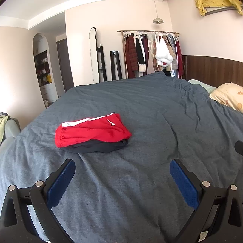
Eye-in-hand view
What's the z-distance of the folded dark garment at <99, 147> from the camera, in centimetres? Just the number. 40.8
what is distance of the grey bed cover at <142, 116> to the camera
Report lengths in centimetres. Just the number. 63.5
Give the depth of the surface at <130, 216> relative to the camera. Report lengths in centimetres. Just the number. 18.2
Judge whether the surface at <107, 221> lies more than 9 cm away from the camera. yes
